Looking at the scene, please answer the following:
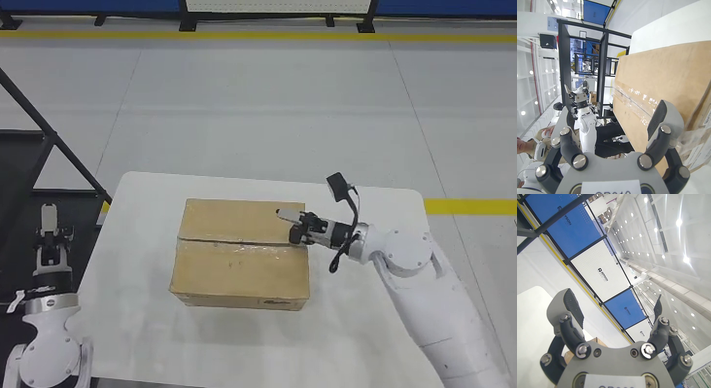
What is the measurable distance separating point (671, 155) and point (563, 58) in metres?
0.835

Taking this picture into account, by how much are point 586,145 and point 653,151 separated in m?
0.601

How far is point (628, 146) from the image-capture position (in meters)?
1.061

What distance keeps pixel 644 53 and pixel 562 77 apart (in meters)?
0.697

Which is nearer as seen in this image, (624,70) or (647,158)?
(647,158)

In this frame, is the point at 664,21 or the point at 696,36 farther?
the point at 664,21

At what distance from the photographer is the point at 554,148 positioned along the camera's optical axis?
74 mm

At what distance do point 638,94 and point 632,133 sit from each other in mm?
115

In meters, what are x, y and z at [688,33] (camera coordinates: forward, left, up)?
(0.238, -0.222, 0.190)

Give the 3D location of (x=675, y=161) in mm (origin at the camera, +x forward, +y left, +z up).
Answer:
(67, -50, -53)

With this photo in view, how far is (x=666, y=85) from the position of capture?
142 millimetres

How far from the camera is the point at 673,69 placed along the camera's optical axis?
131 mm

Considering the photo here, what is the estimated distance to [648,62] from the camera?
0.607ft

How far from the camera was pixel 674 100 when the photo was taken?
0.128 meters

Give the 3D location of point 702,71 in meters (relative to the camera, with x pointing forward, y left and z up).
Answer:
(0.094, -0.104, 0.030)

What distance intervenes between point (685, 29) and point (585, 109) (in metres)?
0.579

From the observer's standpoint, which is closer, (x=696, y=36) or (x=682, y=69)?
(x=682, y=69)

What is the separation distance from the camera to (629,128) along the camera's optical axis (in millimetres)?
266

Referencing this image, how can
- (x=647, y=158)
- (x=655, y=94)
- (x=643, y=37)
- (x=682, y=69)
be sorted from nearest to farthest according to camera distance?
(x=647, y=158) < (x=682, y=69) < (x=655, y=94) < (x=643, y=37)

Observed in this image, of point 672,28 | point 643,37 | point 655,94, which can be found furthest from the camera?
point 643,37

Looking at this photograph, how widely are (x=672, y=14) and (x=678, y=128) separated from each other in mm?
420

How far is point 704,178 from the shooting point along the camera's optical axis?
0.193m

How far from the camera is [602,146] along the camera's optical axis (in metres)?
0.899
